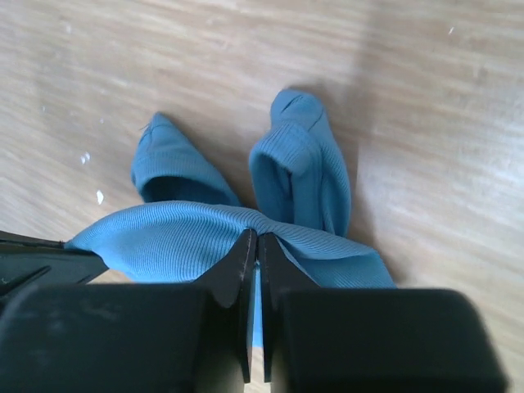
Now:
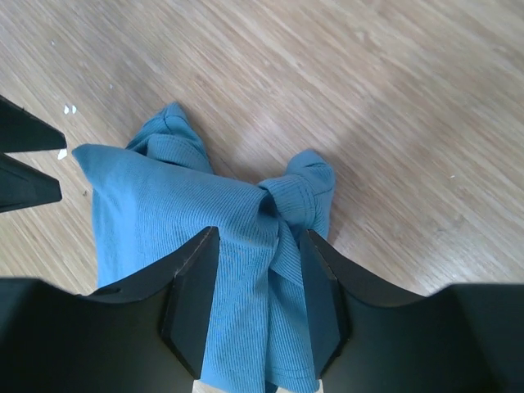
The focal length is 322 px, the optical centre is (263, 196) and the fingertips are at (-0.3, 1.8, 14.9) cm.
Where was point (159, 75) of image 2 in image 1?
[131, 87]
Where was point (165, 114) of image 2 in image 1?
[151, 127]
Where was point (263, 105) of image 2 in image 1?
[227, 64]
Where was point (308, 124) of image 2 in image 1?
[276, 58]
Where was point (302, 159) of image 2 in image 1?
[279, 102]
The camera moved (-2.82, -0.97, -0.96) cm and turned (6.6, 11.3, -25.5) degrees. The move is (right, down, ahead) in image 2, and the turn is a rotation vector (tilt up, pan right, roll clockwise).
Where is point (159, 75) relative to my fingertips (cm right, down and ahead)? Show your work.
In image 1: (131, 87)
Lens distortion: small
Corrected for the turn = (131, 87) rotated by (-6.6, -11.3, 25.5) degrees = (117, 57)
Disparity in x = 117 − 159 = -42 px
Pixels from centre = 117 − 263 = -146 px
Depth = (focal length × move right − pixels from centre × move ahead) / disparity = (322 × (-2.82) − (-146) × (-0.96)) / (-42) = (-908.04 − 140.16) / (-42) = -1048.2 / (-42) = 25.0 cm
Right of the camera = (x − centre x) × depth / focal length = (159 − 263) × 25.0 / 322 = -8.1 cm
Down from the camera = (y − centre y) × depth / focal length = (75 − 196) × 25.0 / 322 = -9.4 cm
Offset = (right, down, depth) − fingertips = (-8.1, -9.4, 25.0) − (-0.3, 1.8, 14.9) = (-7.8, -11.2, 10.1) cm
Between the fingers? no
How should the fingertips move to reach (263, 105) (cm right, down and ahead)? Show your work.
In image 1: (227, 64)
Lens distortion: small
Corrected for the turn = (227, 64) rotated by (-6.6, -11.3, 25.5) degrees = (218, 86)
Disparity in x = 218 − 263 = -45 px
Pixels from centre = 218 − 263 = -45 px
Depth = (focal length × move right − pixels from centre × move ahead) / disparity = (322 × (-2.82) − (-45) × (-0.96)) / (-45) = (-908.04 − 43.2) / (-45) = -951.24 / (-45) = 21.1 cm
Right of the camera = (x − centre x) × depth / focal length = (263 − 263) × 21.1 / 322 = 0.0 cm
Down from the camera = (y − centre y) × depth / focal length = (105 − 196) × 21.1 / 322 = -6.0 cm
Offset = (right, down, depth) − fingertips = (0.0, -6.0, 21.1) − (-0.3, 1.8, 14.9) = (0.3, -7.8, 6.2) cm
Between the fingers? no
